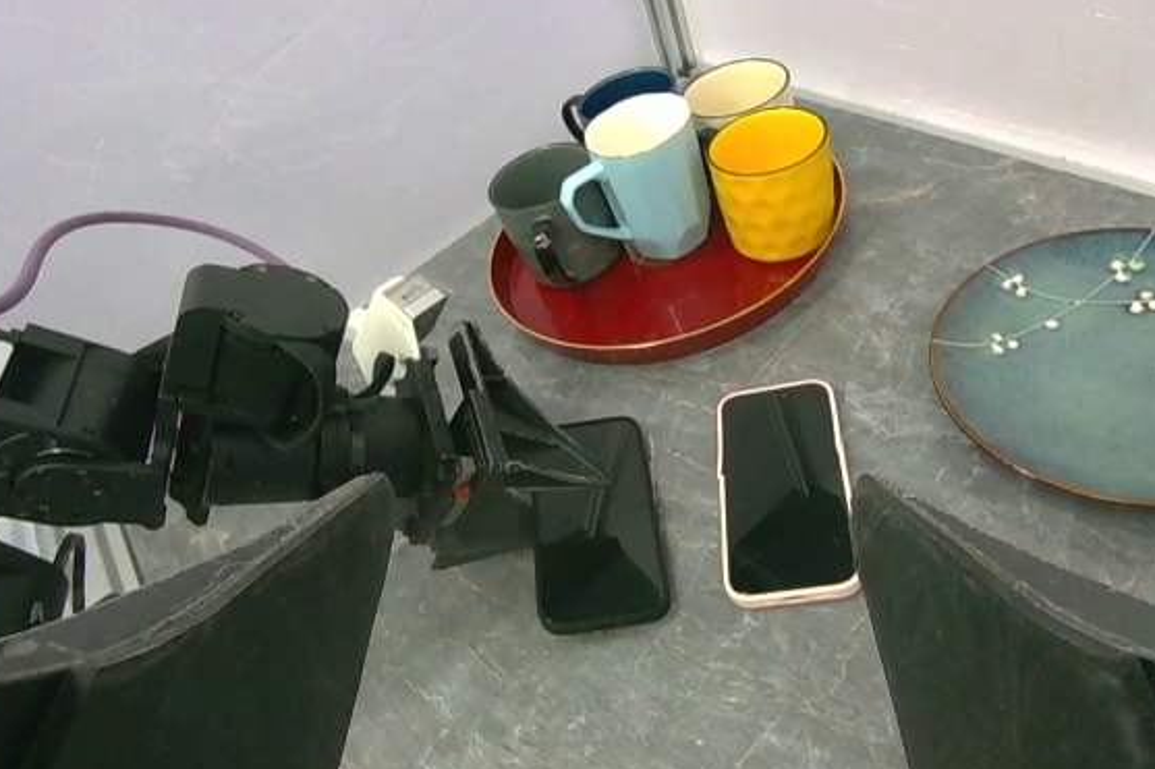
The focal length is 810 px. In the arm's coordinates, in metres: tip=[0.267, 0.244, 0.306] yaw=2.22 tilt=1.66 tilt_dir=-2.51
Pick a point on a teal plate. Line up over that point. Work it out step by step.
Teal plate: pixel (1120, 361)
Where the gripper would land: below the image
Offset right in the image ~ 0.224 m
Offset up in the image ~ 0.253 m
Image right, in the arm's axes = (cos(yaw), sin(yaw)) = (cos(2.22), sin(2.22)) = (-0.605, 0.797)
Image up, in the arm's axes = (-sin(yaw), cos(yaw)) = (-0.797, -0.605)
Move = offset right * image right + offset up * image up = 0.224 * (-0.605, 0.797) + 0.253 * (-0.797, -0.605) = (-0.337, 0.025) m
Goal = tip + move = (0.267, 0.244) + (-0.337, 0.025) = (-0.070, 0.269) m
Length of the move = sqrt((-0.337)**2 + 0.025**2) = 0.338 m
Lined up already (within 0.02 m)? 0.338 >= 0.02, so no
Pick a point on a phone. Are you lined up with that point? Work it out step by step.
Phone: pixel (784, 486)
Where the gripper would land: below the image
Offset right in the image ~ 0.020 m
Offset up in the image ~ 0.207 m
Image right, in the arm's axes = (cos(yaw), sin(yaw)) = (cos(2.22), sin(2.22)) = (-0.605, 0.797)
Image up, in the arm's axes = (-sin(yaw), cos(yaw)) = (-0.797, -0.605)
Move = offset right * image right + offset up * image up = 0.020 * (-0.605, 0.797) + 0.207 * (-0.797, -0.605) = (-0.177, -0.109) m
Goal = tip + move = (0.267, 0.244) + (-0.177, -0.109) = (0.090, 0.135) m
Length of the move = sqrt((-0.177)**2 + (-0.109)**2) = 0.208 m
Lined up (within 0.02 m)? 0.208 >= 0.02, so no
